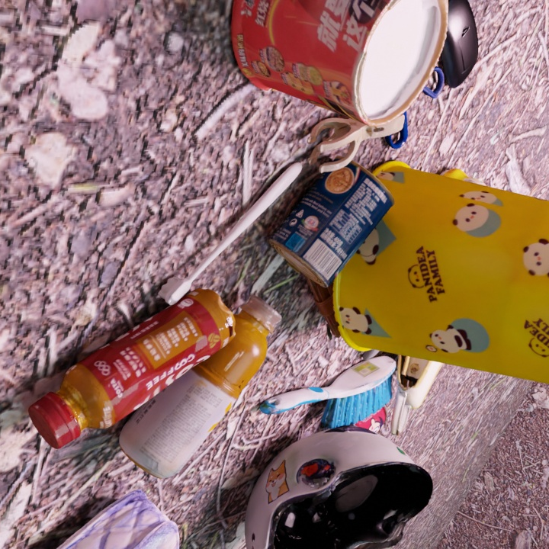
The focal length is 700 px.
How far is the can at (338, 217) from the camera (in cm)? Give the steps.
Opposite edges: (370, 171), (293, 267)
Real size across the view: about 12.1 cm
Apparent size = sqrt((370 - 293)^2 + (267 - 171)^2) = 123 px
Depth = focal length * real size / apparent size = 700 * 12.1 / 123 = 68.9 cm
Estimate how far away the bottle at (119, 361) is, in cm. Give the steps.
Opposite edges: (38, 433), (227, 306)
Real size across the view: about 18.8 cm
Apparent size = sqrt((227 - 38)^2 + (433 - 306)^2) = 228 px
Depth = focal length * real size / apparent size = 700 * 18.8 / 228 = 57.7 cm
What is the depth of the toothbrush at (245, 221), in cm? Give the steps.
Opposite edges: (164, 300), (301, 162)
Real size across the view: about 17.3 cm
Apparent size = sqrt((301 - 164)^2 + (300 - 162)^2) = 194 px
Depth = focal length * real size / apparent size = 700 * 17.3 / 194 = 62.4 cm
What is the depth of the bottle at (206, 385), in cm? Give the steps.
Opposite edges: (268, 306), (137, 466)
Real size across the view: about 19.8 cm
Apparent size = sqrt((268 - 137)^2 + (466 - 306)^2) = 207 px
Depth = focal length * real size / apparent size = 700 * 19.8 / 207 = 67.0 cm
